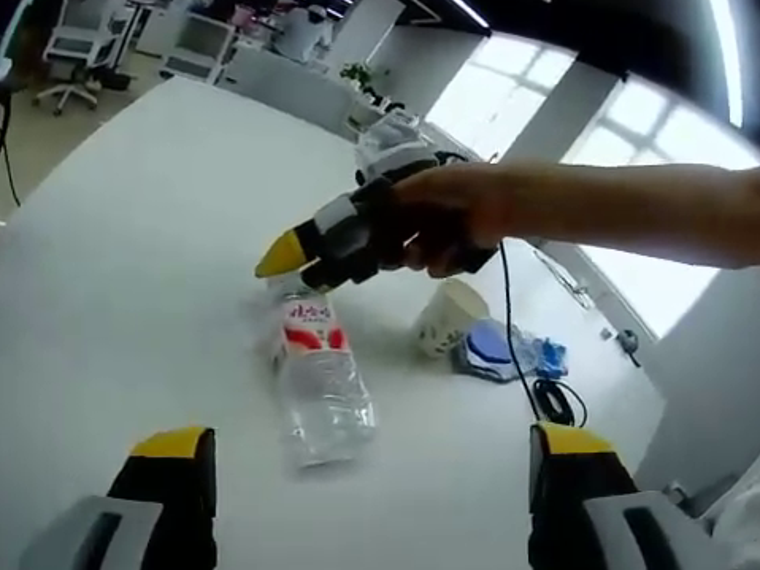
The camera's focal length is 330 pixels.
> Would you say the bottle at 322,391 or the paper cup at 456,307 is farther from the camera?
The paper cup
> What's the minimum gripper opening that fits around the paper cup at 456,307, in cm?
Roughly 5.5 centimetres
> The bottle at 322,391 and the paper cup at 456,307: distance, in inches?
Roughly 7.1 inches
